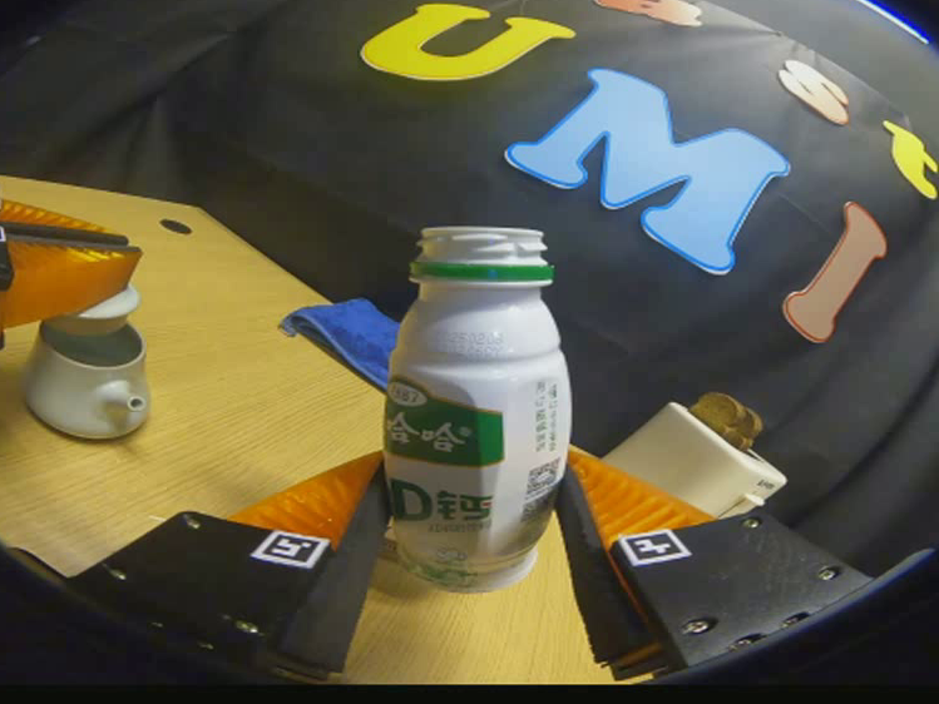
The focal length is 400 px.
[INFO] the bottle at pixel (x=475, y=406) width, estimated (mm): 52
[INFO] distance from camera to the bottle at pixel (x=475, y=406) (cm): 9.6
